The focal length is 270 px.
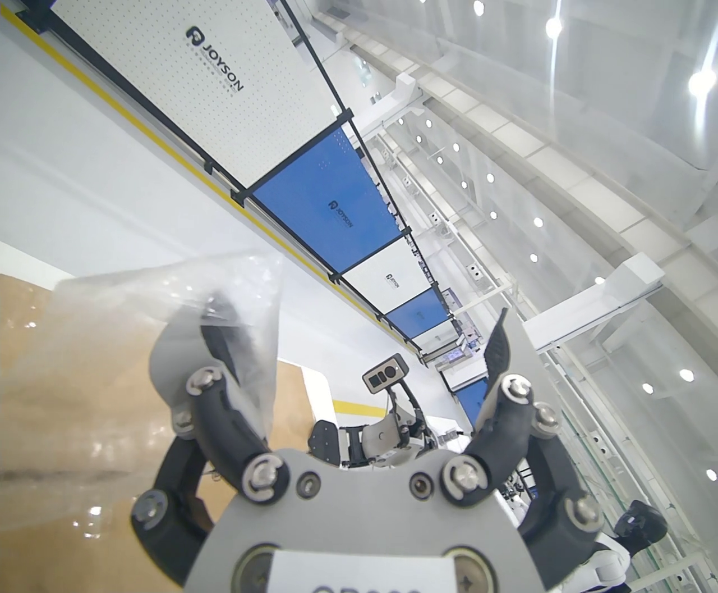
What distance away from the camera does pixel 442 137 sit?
7.235m

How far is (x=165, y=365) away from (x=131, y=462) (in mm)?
149

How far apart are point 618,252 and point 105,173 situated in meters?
7.232

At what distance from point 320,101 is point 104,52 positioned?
49.96 inches

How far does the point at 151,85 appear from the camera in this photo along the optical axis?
1.507m

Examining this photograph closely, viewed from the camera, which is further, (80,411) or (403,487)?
(80,411)

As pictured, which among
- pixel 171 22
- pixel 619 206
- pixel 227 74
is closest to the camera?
pixel 171 22

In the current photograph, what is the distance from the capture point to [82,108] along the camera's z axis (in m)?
1.213

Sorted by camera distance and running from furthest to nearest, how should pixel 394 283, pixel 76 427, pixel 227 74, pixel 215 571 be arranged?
pixel 394 283, pixel 227 74, pixel 76 427, pixel 215 571

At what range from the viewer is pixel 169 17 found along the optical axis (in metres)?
1.302

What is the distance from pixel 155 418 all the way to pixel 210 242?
68.37 inches

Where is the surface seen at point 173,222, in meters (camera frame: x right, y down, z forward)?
(-1.073, -0.410, 1.447)

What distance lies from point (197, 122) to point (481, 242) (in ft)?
22.649

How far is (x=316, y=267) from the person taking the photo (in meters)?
3.145

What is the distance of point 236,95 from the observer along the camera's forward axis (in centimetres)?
170.0

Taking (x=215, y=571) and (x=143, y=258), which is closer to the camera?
(x=215, y=571)

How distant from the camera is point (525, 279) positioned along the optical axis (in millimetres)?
6692

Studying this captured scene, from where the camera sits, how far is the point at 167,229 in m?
1.386

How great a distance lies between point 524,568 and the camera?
1.79 inches

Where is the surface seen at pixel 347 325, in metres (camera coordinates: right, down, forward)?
(-0.211, 0.331, 3.072)

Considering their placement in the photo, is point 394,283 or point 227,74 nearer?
point 227,74

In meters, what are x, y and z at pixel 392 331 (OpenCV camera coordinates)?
(0.486, 0.649, 4.966)

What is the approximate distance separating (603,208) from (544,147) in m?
1.716
